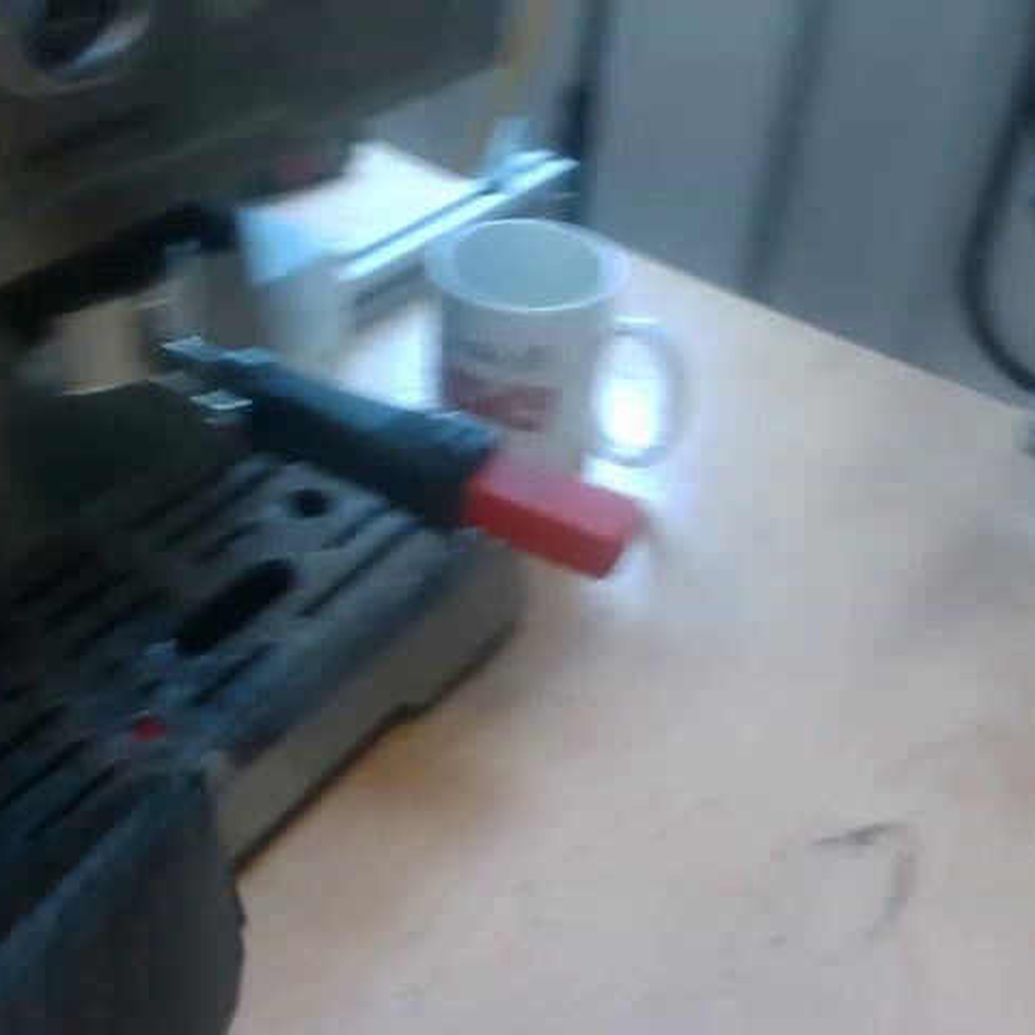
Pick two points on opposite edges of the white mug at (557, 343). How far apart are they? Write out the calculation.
True size ~ 10.0 cm
Edges: (441, 354), (669, 334)
Size in pixels = sqrt((669 - 441)**2 + (354 - 334)**2) = 229 px
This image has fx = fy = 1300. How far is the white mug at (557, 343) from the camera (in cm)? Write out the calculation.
Distance = focal length * true size / size in pixels = 1300 * 10.0 / 229 = 56.8 cm
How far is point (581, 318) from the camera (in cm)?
54.9
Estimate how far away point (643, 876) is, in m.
0.445
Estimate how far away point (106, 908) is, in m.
0.095
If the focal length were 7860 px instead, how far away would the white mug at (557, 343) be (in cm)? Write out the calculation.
Distance = focal length * true size / size in pixels = 7860 * 10.0 / 229 = 343.2 cm
